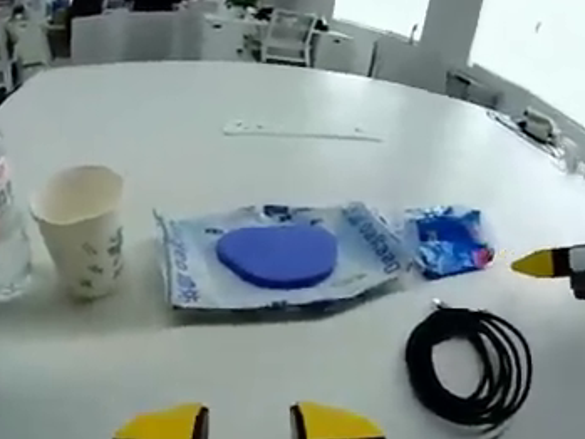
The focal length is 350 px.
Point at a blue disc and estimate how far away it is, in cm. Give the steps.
Location: (282, 255)
Endpoints: (217, 255), (336, 255)
Size in the image = 336 - 217 = 119 px
Physical size ≈ 10.3 cm
Distance = focal length · physical size / size in the image = 350 · 10.3 / 119 = 30.3 cm
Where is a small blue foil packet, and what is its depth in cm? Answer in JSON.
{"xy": [450, 238], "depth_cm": 36.0}
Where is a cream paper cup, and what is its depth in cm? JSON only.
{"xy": [84, 230], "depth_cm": 20.1}
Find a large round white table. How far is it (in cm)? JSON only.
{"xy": [257, 104], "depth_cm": 64.4}
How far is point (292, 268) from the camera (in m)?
0.284
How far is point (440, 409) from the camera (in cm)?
20.5
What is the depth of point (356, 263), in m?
0.305
